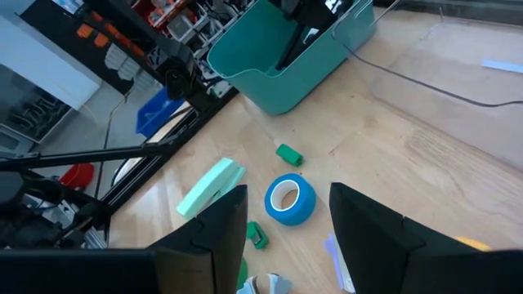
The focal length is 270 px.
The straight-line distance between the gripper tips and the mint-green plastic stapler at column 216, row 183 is 31.5 cm.
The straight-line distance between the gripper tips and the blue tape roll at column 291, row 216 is 21.5 cm.
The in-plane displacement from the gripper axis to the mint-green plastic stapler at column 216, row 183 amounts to 8.3 cm to the left and 13.8 cm down.
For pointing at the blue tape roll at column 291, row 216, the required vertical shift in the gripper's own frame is down.
